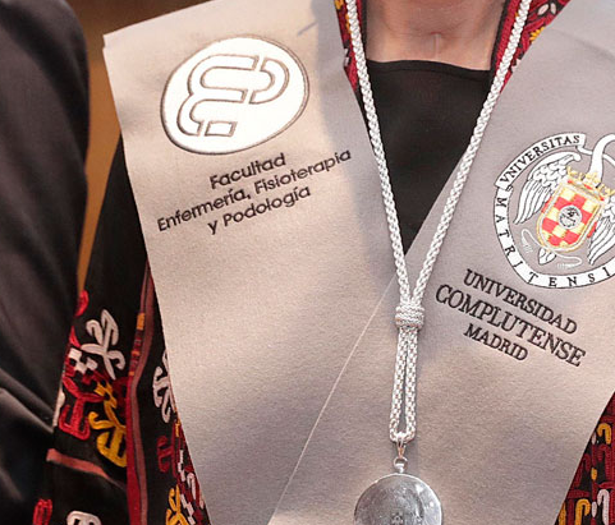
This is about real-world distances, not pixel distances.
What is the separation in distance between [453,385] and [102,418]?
27 centimetres

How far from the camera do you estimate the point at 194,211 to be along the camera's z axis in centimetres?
110

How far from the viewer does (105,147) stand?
2178 millimetres

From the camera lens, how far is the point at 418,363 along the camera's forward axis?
40.5 inches

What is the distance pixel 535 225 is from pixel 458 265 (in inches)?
2.6

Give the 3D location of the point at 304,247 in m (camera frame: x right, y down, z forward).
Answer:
(0.00, -0.01, 1.07)

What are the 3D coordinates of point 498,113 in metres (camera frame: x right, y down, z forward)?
(0.14, -0.11, 1.08)

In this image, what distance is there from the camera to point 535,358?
1016mm

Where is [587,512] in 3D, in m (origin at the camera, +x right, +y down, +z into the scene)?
(0.19, 0.17, 1.01)

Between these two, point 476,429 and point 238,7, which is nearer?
point 476,429

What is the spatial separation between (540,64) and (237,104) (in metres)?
0.24

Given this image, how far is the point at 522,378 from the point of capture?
1.01 m

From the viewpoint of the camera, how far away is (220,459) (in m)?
1.03

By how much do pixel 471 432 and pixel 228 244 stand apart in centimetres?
22

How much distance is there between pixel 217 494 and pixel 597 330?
28cm

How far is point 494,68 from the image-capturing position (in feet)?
3.64

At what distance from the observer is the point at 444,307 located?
104 cm

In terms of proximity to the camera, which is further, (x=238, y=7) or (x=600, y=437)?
(x=238, y=7)

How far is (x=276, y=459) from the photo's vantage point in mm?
1032

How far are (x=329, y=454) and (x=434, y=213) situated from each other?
185 millimetres
